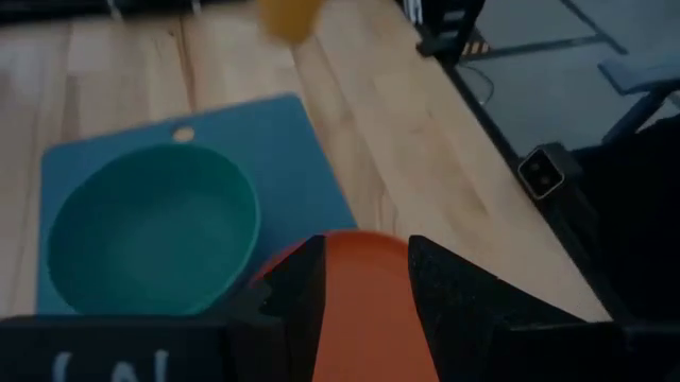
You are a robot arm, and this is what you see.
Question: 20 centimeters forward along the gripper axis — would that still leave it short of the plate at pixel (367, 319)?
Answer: No

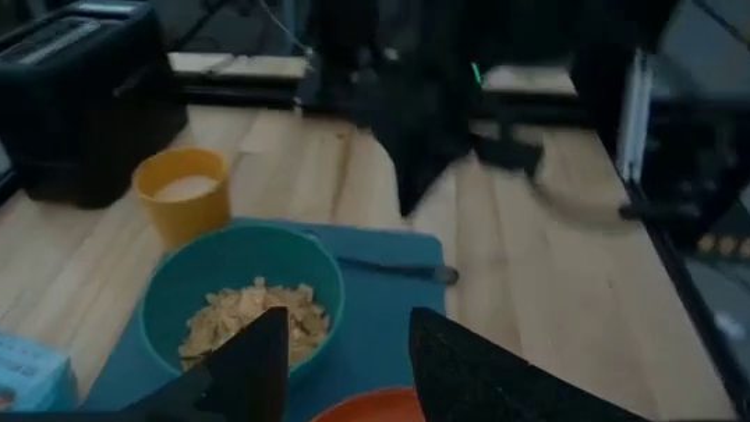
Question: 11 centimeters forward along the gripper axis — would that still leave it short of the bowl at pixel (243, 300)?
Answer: Yes

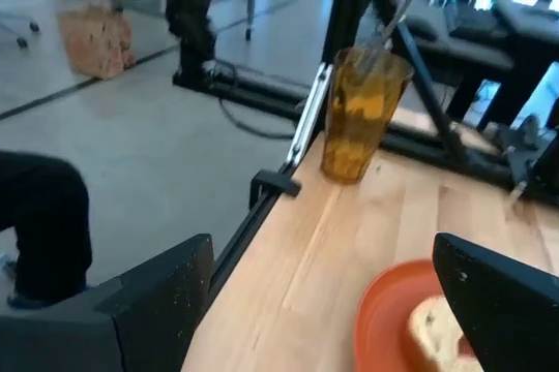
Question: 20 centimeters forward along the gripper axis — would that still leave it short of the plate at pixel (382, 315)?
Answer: No

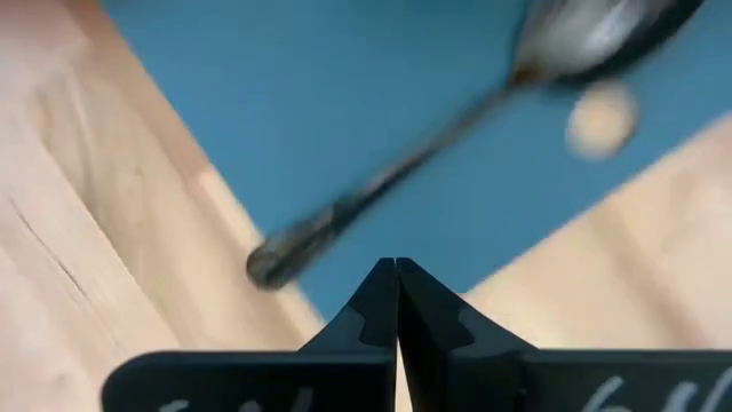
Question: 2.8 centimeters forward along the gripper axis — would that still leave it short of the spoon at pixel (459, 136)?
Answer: Yes

